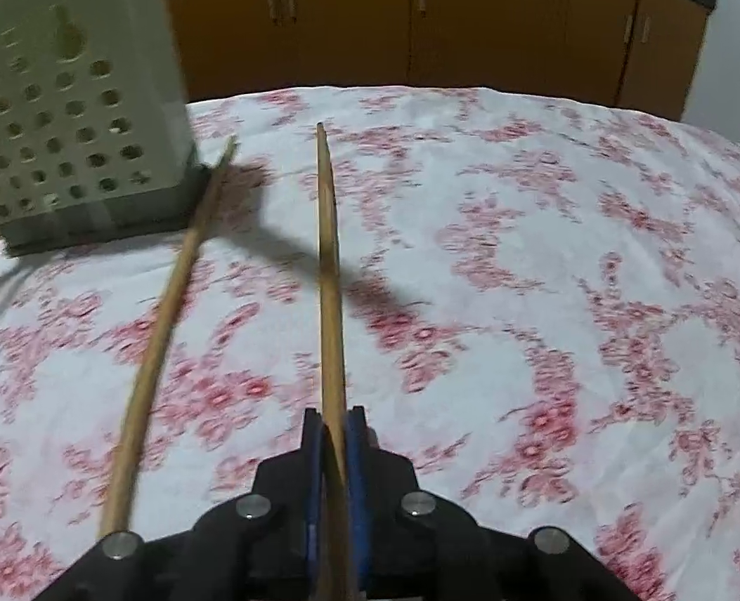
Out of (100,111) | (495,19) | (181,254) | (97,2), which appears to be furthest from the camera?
(495,19)

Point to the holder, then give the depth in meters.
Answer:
(54, 111), 0.135 meters

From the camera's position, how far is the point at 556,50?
117.7cm

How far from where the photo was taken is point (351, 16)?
3.574 feet

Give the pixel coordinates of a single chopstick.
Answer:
(328,279)

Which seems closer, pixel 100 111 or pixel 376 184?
pixel 100 111

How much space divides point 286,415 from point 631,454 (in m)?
0.12

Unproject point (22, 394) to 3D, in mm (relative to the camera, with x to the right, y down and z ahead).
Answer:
(-140, 38, 131)

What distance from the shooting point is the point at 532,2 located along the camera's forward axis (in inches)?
41.34

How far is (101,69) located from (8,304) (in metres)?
0.13

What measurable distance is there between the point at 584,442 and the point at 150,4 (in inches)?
9.27

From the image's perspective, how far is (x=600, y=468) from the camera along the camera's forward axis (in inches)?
4.75

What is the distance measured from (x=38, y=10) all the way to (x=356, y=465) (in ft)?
0.62

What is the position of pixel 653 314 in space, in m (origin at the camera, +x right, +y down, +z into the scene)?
(0.129, 0.005, 0.165)

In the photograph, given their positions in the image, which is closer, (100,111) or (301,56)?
(100,111)

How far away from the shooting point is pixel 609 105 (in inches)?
52.20

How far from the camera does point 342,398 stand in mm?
136

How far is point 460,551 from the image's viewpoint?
63mm

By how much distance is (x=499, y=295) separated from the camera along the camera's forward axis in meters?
0.17
